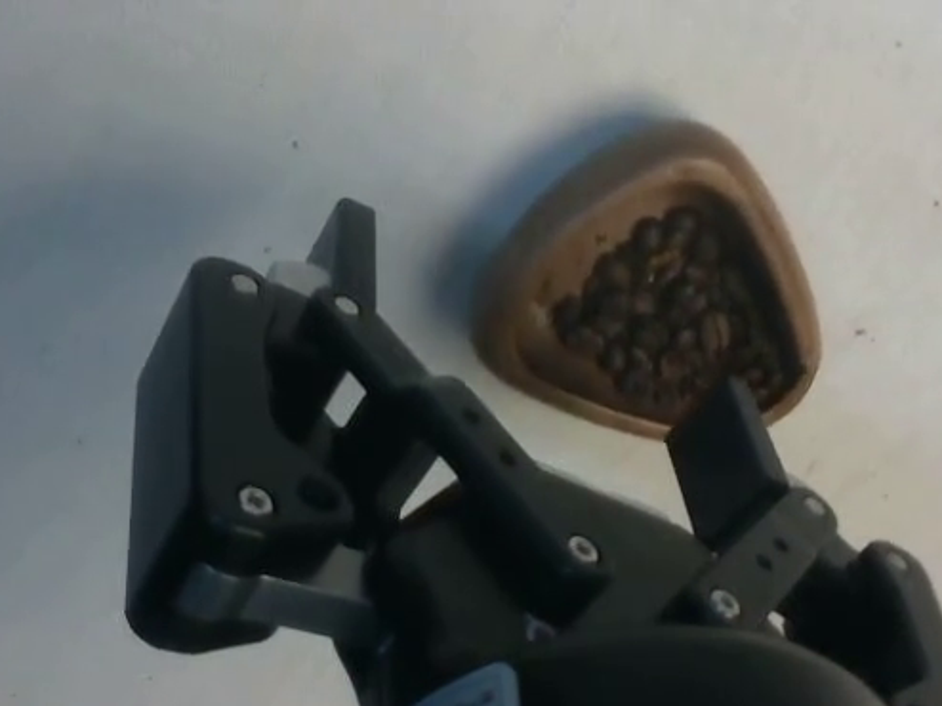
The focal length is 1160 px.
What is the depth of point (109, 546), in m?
0.351
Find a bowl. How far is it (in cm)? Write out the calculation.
Location: (647, 281)
Opposite edges: (499, 373), (791, 237)
Apparent span = sqrt((791 - 499)^2 + (373 - 237)^2) = 322 px
True span: about 7.7 cm
Distance = focal length * true span / apparent span = 1160 * 7.7 / 322 = 27.7 cm
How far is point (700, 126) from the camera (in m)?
0.275
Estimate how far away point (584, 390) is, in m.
0.310
